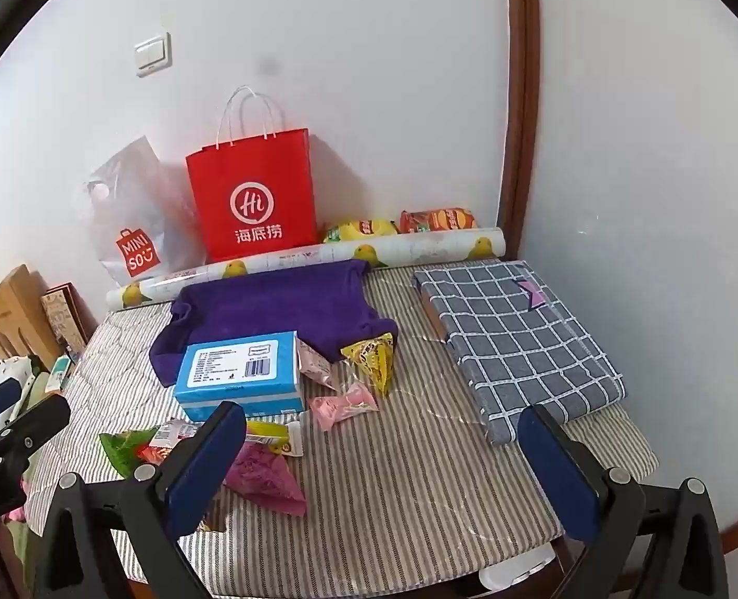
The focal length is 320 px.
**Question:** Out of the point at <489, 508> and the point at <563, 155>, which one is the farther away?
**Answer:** point at <563, 155>

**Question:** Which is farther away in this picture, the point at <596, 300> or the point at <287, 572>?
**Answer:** point at <596, 300>

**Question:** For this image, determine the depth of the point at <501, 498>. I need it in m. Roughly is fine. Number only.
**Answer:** 0.26

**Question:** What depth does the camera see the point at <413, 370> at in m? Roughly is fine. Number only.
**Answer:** 0.41

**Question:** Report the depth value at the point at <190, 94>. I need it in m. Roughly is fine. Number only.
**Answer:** 0.48

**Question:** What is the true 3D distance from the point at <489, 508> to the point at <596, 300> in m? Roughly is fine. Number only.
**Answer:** 0.45

